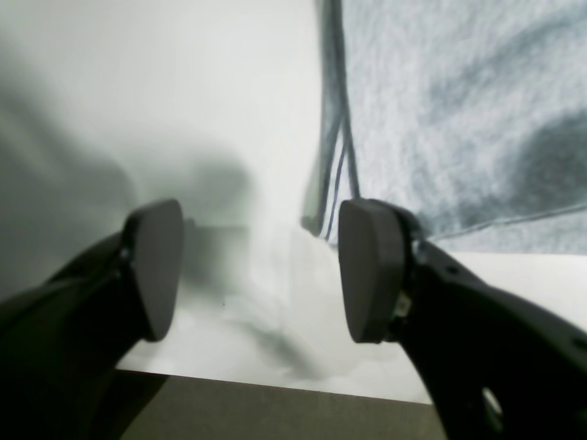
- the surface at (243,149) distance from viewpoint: 0.17 m
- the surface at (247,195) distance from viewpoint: 0.18 m
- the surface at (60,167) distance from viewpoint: 0.20 m
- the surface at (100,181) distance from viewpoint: 0.20 m
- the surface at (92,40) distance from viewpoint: 0.18 m
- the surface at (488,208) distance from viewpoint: 0.16 m
